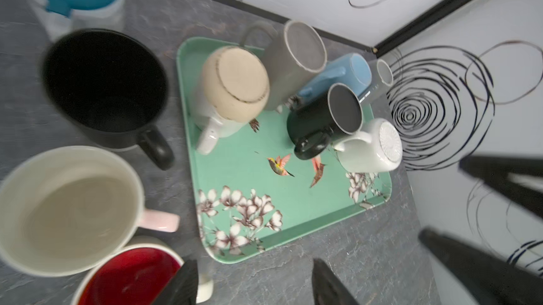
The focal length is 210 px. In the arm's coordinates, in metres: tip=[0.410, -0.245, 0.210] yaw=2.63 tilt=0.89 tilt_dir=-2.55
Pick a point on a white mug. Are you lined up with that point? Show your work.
White mug: at (54, 242)
Spot straight below the gripper: (172, 236)
Gap right in the picture ≈ -0.096 m
Gap up in the picture ≈ 0.005 m (measured parallel to the ground, though from here the point appears below the landing spot)
Picture right, in the arm's axes = (cos(yaw), sin(yaw)) = (cos(2.63), sin(2.63)) = (-0.872, 0.490)
Picture up, in the arm's axes = (-sin(yaw), cos(yaw)) = (-0.490, -0.872)
Move = gap right × picture right + gap up × picture up = -0.096 × (-0.872, 0.490) + 0.005 × (-0.490, -0.872) = (0.081, -0.051) m
New position = tip + move = (0.410, -0.245) + (0.081, -0.051) = (0.491, -0.296) m
Length of the move = √(0.081² + (-0.051)²) = 0.096 m
Lined up (within 0.02 m)? 0.096 ≥ 0.02, so no
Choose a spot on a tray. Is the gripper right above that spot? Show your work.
Tray: at (258, 208)
Spot straight below the gripper: (172, 236)
Gap right in the picture ≈ 0.120 m
Gap up in the picture ≈ 0.033 m
Picture right, in the arm's axes = (cos(yaw), sin(yaw)) = (cos(2.63), sin(2.63)) = (-0.872, 0.490)
Picture up, in the arm's axes = (-sin(yaw), cos(yaw)) = (-0.490, -0.872)
Move = gap right × picture right + gap up × picture up = 0.120 × (-0.872, 0.490) + 0.033 × (-0.490, -0.872) = (-0.121, 0.030) m
New position = tip + move = (0.410, -0.245) + (-0.121, 0.030) = (0.289, -0.215) m
Length of the move = √((-0.121)² + 0.030²) = 0.125 m
Lined up (within 0.02 m)? 0.125 ≥ 0.02, so no
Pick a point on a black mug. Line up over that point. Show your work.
Black mug: at (330, 118)
Spot straight below the gripper: (172, 236)
Gap right in the picture ≈ 0.186 m
Gap up in the picture ≈ 0.149 m
Picture right, in the arm's axes = (cos(yaw), sin(yaw)) = (cos(2.63), sin(2.63)) = (-0.872, 0.490)
Picture up, in the arm's axes = (-sin(yaw), cos(yaw)) = (-0.490, -0.872)
Move = gap right × picture right + gap up × picture up = 0.186 × (-0.872, 0.490) + 0.149 × (-0.490, -0.872) = (-0.235, -0.039) m
New position = tip + move = (0.410, -0.245) + (-0.235, -0.039) = (0.175, -0.284) m
Length of the move = √((-0.235)² + (-0.039)²) = 0.238 m
Lined up already (within 0.02 m)? 0.238 ≥ 0.02, so no
